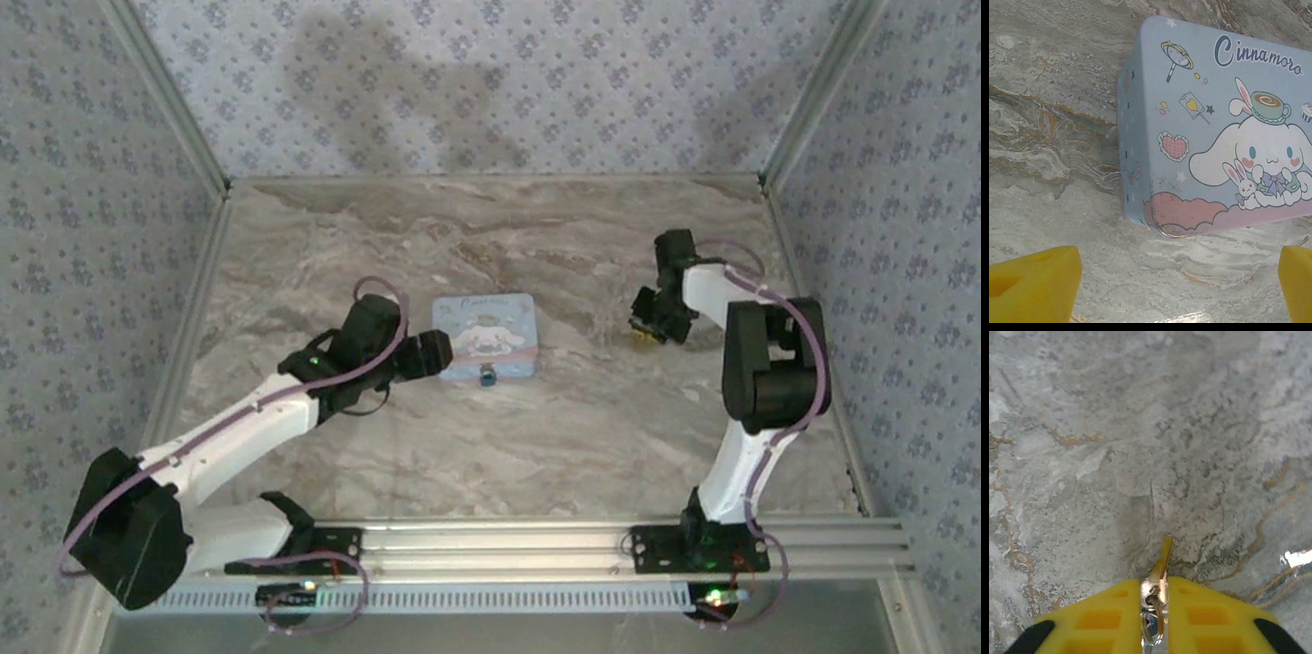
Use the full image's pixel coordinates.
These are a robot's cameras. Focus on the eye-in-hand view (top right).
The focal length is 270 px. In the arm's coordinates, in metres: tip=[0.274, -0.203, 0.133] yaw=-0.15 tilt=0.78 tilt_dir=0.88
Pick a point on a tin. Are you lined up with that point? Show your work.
Tin: pixel (1233, 128)
Going straight down, the gripper lands at: (1107, 236)
Error right in the picture ≈ 0.059 m
Error up in the picture ≈ 0.071 m
Picture right, in the arm's axes = (cos(yaw), sin(yaw)) = (cos(-0.15), sin(-0.15)) = (0.989, -0.149)
Picture up, in the arm's axes = (-sin(yaw), cos(yaw)) = (0.149, 0.989)
Move = error right · picture right + error up · picture up = 0.059 · (0.989, -0.149) + 0.071 · (0.149, 0.989) = (0.069, 0.061) m
New position = tip + move = (0.274, -0.203) + (0.069, 0.061) = (0.343, -0.142) m
Length of the move = √(0.069² + 0.061²) = 0.092 m
Lined up (within 0.02 m)? 0.092 ≥ 0.02, so no
